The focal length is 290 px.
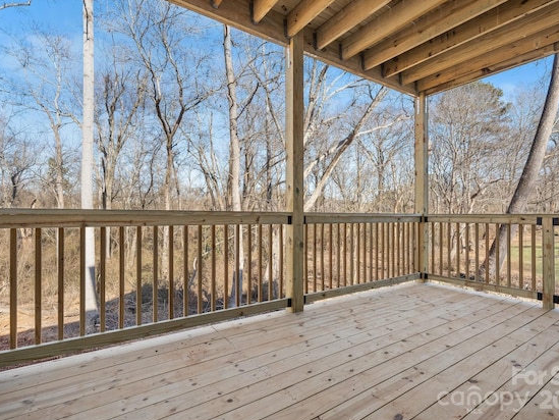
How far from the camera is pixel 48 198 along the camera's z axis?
279 inches

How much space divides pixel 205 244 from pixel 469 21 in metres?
7.47

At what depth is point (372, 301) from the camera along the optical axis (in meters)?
3.16

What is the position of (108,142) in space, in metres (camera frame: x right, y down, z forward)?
(-4.32, -1.72, 7.53)

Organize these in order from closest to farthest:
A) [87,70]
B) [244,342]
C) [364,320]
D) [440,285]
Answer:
1. [244,342]
2. [364,320]
3. [440,285]
4. [87,70]

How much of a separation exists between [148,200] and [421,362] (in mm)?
7481

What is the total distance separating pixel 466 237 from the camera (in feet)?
11.7

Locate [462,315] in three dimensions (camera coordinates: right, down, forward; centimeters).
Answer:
(173, 99, 267)

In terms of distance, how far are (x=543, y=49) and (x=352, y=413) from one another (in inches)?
151

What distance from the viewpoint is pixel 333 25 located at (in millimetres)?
2812

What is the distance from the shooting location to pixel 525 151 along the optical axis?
18.9ft

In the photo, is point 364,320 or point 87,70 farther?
point 87,70

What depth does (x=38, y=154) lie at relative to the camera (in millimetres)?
6947

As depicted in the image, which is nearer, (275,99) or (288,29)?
(288,29)

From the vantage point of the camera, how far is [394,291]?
3.57 m

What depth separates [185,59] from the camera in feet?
22.6

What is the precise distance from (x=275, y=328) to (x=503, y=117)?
743cm

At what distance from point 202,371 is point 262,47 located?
667 cm

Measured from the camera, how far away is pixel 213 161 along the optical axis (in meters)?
7.35

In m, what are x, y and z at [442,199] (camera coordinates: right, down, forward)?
(4.63, -0.30, 8.02)

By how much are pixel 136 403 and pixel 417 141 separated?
4123 millimetres

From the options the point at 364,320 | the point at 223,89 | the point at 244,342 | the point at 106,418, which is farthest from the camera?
the point at 223,89

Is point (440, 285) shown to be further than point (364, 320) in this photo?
Yes
